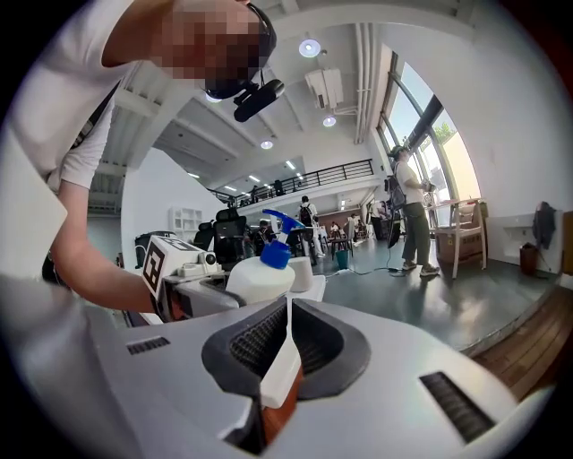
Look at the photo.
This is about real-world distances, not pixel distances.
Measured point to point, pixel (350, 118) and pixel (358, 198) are 4.08 m apart.
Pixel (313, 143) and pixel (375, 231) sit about 5.26 m from each other.
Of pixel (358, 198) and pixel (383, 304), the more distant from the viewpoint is pixel (358, 198).
